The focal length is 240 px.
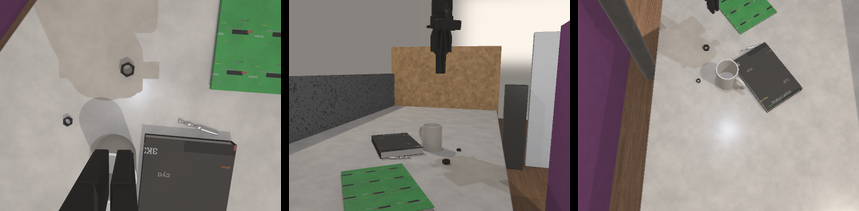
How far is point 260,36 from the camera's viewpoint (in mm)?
345

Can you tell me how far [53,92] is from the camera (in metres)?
0.357

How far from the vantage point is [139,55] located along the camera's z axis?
1.158ft

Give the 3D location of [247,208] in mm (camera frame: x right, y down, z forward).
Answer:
(171, 165, 396)

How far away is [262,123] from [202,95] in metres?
0.102

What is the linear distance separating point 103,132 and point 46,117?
0.091m

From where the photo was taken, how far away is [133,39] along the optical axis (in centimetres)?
34.9

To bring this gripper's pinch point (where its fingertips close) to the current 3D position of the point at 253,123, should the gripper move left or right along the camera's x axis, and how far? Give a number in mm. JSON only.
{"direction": "right", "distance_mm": 183}

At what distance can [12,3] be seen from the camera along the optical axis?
91.2 centimetres

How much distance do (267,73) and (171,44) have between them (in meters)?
0.142

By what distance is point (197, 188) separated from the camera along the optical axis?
366 mm

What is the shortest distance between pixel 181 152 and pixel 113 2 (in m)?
0.235

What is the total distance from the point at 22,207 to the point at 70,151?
0.126m

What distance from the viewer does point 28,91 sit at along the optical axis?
0.356m

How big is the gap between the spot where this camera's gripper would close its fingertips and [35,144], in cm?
29.5

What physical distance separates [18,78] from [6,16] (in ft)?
2.458

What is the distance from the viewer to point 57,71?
0.353 m

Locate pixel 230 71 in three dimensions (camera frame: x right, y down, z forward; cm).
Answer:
(12.7, -4.8, 35.1)

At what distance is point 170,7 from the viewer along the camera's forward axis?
34.4 cm

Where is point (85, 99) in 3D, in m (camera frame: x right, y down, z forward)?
(-0.083, -0.009, 0.361)
